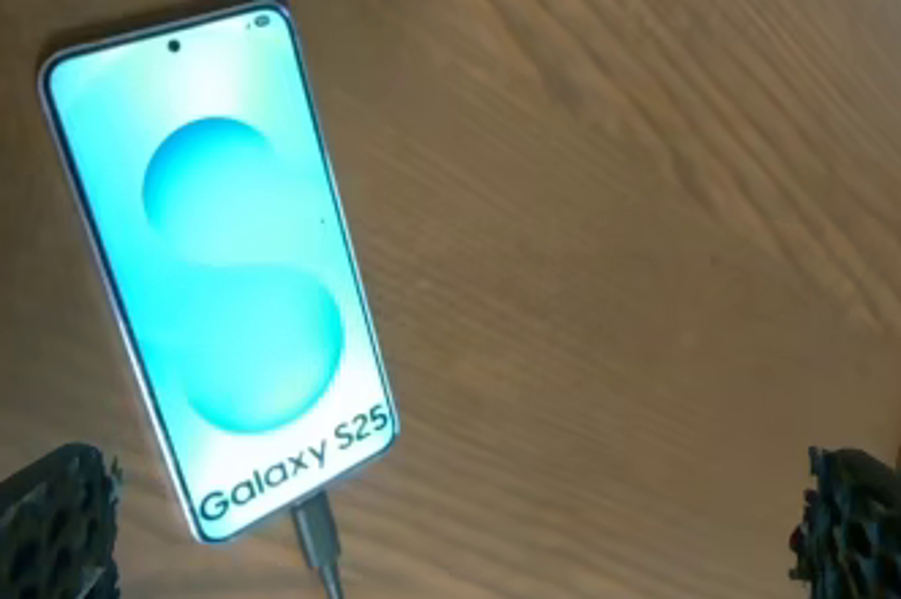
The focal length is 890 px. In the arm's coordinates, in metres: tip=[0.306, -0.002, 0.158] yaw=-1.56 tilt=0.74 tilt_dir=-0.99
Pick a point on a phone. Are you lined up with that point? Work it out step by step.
Phone: at (181, 112)
Going straight down, the gripper lands at: (57, 272)
Gap right in the image: about 0.029 m
Gap up in the image: about 0.041 m
Image right, in the arm's axes = (cos(yaw), sin(yaw)) = (cos(-1.56), sin(-1.56)) = (0.011, -1.000)
Image up, in the arm's axes = (-sin(yaw), cos(yaw)) = (1.000, 0.011)
Move = gap right * image right + gap up * image up = 0.029 * (0.011, -1.000) + 0.041 * (1.000, 0.011) = (0.041, -0.029) m
Target = tip + move = (0.306, -0.002) + (0.041, -0.029) = (0.347, -0.031) m
Length of the move = sqrt(0.041^2 + (-0.029)^2) = 0.050 m
Lined up (within 0.02 m)? 0.050 >= 0.02, so no
